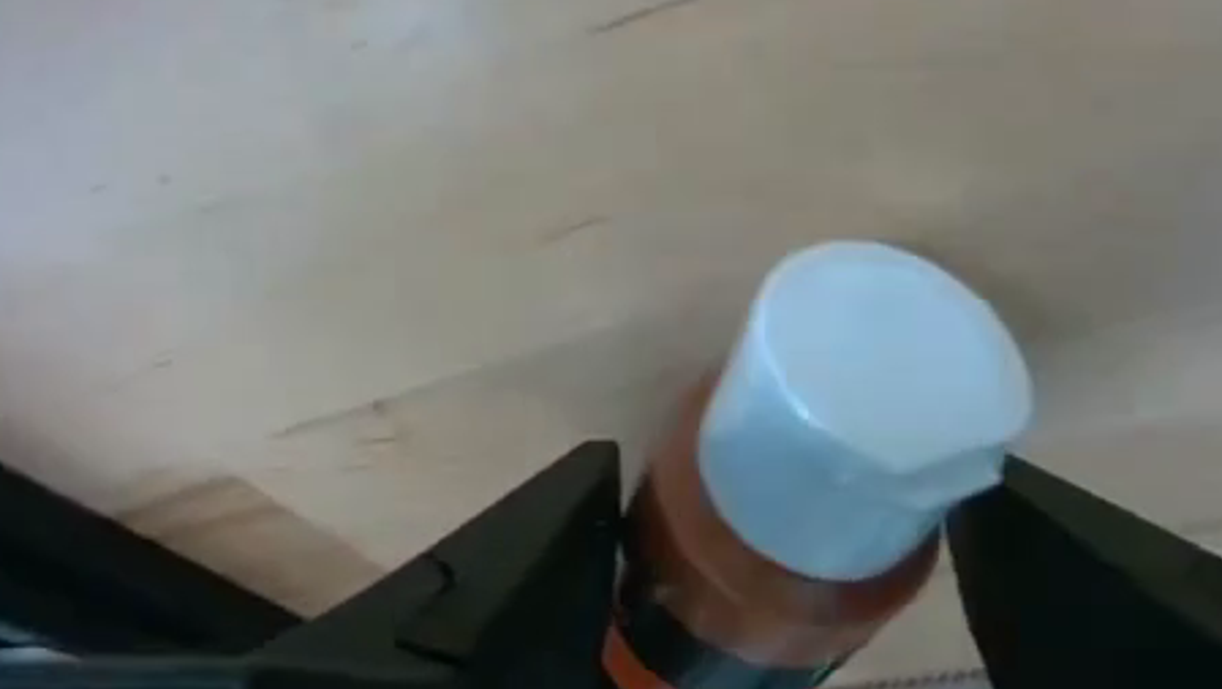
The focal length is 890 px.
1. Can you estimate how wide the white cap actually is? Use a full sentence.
The physical width of the white cap comes out to 2.7 cm.
